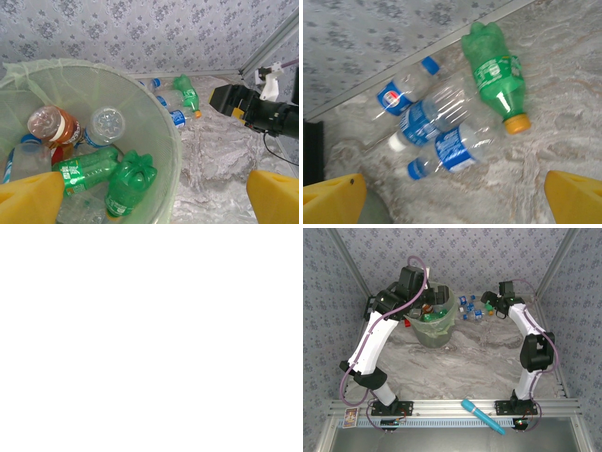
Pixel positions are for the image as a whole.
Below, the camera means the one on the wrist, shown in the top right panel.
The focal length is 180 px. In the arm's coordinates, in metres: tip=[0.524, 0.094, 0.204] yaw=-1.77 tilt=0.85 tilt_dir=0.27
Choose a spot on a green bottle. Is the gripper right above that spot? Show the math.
Green bottle: at (495, 78)
Where the gripper would land: (514, 171)
Offset right in the image ≈ 0.000 m
Offset up in the image ≈ 0.109 m
Image right, in the arm's axes = (cos(yaw), sin(yaw)) = (cos(-1.77), sin(-1.77)) = (-0.198, -0.980)
Image up, in the arm's axes = (-sin(yaw), cos(yaw)) = (0.980, -0.198)
Move = offset right × image right + offset up × image up = 0.000 × (-0.198, -0.980) + 0.109 × (0.980, -0.198) = (0.107, -0.022) m
New position = tip + move = (0.524, 0.094) + (0.107, -0.022) = (0.631, 0.072) m
Length of the move = √(0.107² + (-0.022)²) = 0.109 m
Lined up (within 0.02 m)? 0.109 ≥ 0.02, so no
